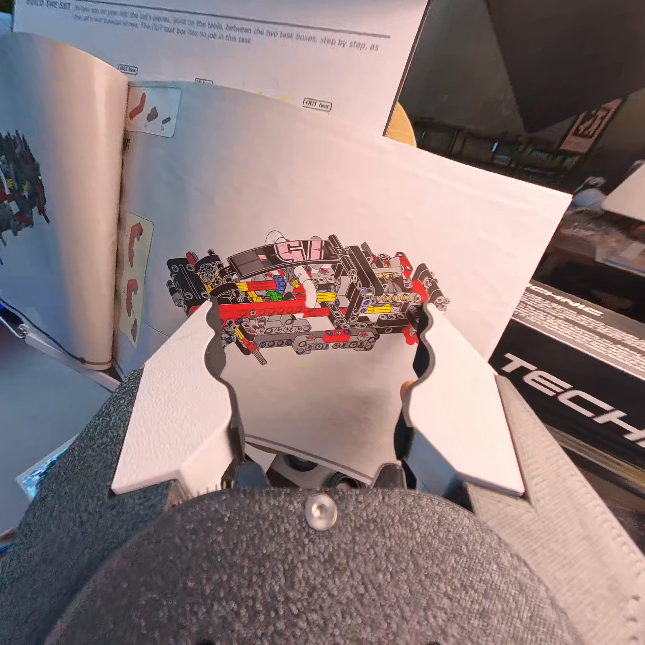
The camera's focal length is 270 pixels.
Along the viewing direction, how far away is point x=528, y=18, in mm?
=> 127 millimeters
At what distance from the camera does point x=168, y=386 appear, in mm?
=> 80 millimeters
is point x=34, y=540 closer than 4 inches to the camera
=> yes
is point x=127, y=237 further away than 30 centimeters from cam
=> no
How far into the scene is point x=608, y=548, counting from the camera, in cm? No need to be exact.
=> 5 centimeters
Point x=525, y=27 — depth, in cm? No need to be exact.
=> 13 centimeters
